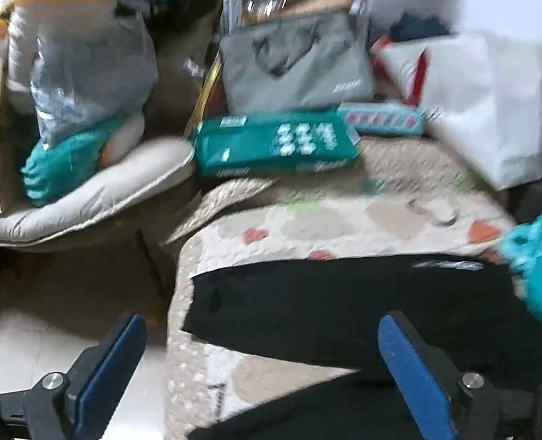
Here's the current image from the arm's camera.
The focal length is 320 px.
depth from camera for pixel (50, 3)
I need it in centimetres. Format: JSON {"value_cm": 43.9}
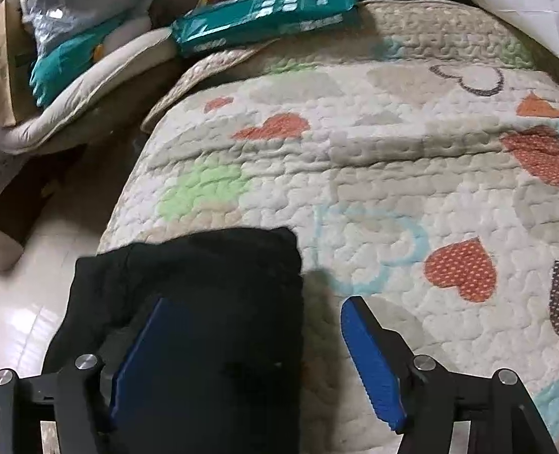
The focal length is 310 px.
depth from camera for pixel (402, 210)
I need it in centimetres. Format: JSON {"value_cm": 25.5}
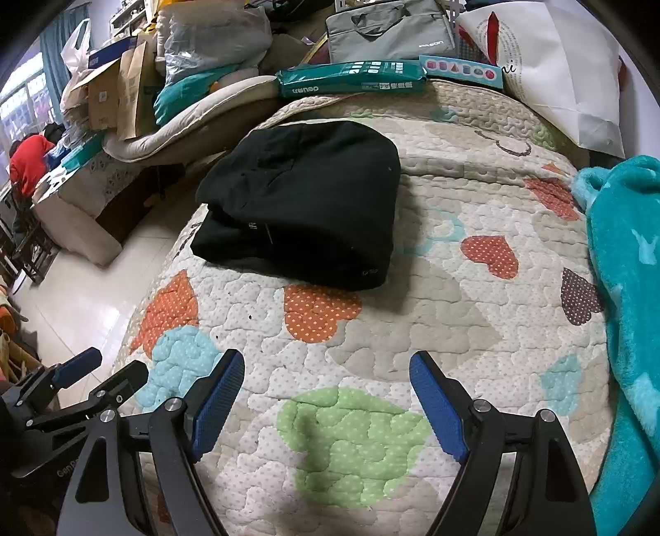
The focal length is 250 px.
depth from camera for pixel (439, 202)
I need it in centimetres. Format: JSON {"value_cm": 25.0}
